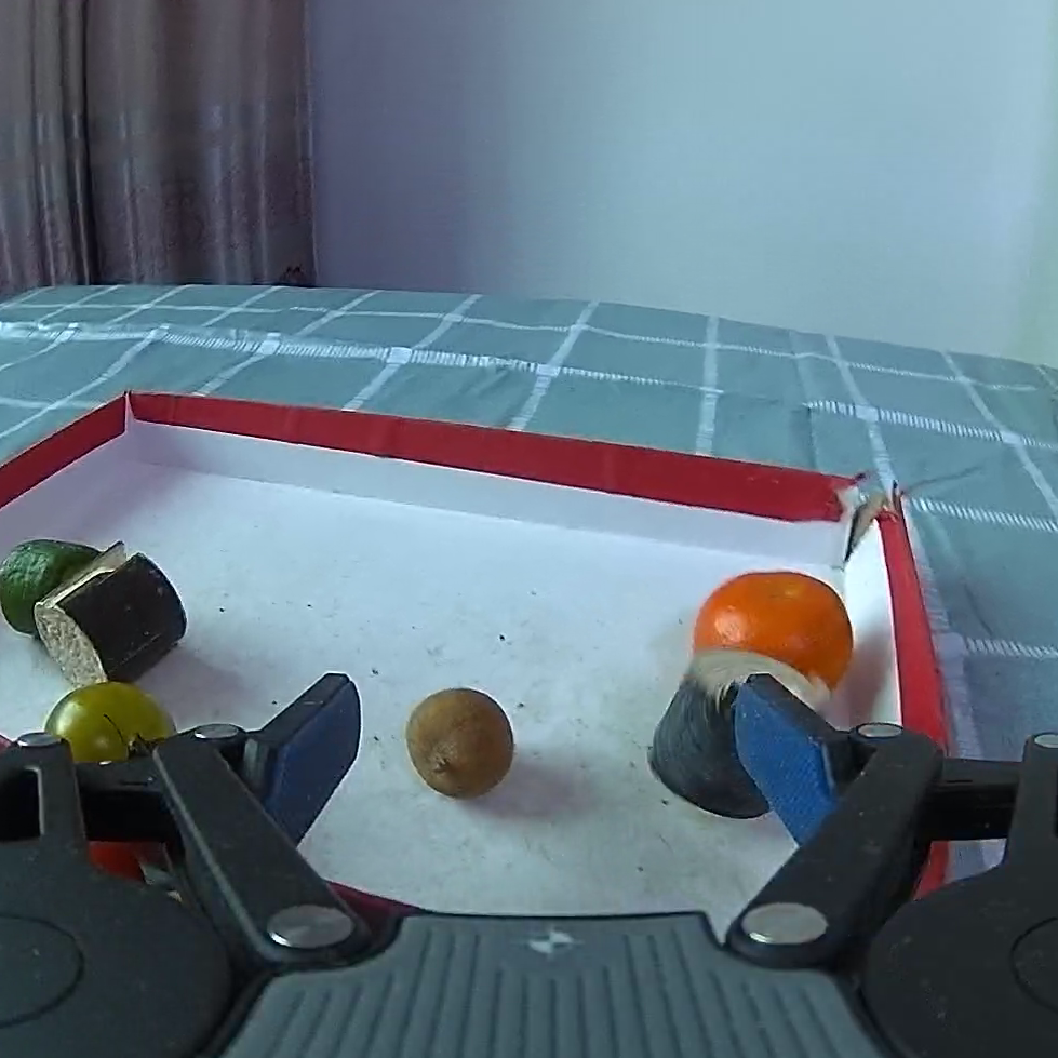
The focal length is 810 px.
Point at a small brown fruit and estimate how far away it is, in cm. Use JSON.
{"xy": [458, 740], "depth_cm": 18.0}
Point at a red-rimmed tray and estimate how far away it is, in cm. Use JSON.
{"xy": [451, 441], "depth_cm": 30.3}
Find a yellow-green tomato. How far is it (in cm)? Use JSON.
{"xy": [110, 719], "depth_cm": 16.1}
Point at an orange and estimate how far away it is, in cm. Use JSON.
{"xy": [775, 630], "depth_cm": 20.3}
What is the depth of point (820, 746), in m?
0.097
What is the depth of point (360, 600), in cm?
25.7
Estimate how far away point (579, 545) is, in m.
0.290
